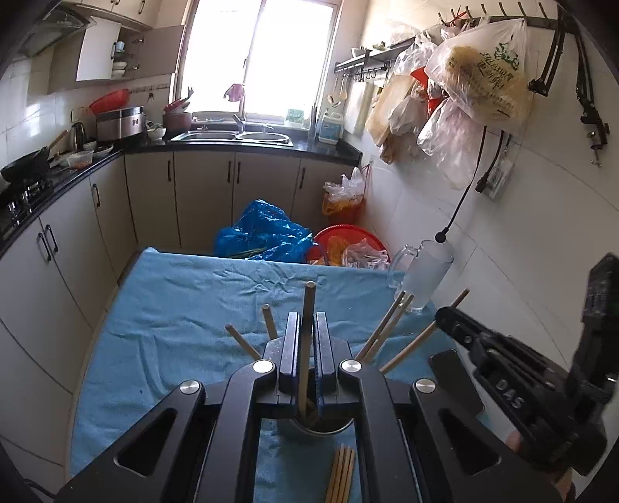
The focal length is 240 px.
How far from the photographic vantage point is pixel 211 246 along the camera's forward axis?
1.511 metres

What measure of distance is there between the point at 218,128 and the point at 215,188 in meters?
0.606

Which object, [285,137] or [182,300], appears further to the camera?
[285,137]

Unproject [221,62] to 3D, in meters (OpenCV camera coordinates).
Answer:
(-0.656, -1.485, 1.256)

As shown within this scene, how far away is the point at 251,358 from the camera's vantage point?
34.4 cm

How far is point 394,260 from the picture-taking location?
47.8 centimetres

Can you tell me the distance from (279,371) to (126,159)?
1.576m

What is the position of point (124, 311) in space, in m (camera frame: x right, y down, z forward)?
(-0.339, 0.099, 0.336)

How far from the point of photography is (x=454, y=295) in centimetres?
60.4

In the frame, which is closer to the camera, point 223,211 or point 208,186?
point 208,186

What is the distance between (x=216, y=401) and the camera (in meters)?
0.060

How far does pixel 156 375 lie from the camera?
10.76 inches

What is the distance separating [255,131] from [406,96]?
1.137 m

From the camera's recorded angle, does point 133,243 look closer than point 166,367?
No

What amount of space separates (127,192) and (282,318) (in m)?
1.422

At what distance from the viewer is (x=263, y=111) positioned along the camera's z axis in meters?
1.567

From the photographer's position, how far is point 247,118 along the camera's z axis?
5.118ft

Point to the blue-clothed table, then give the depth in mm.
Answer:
[186, 310], 385 mm
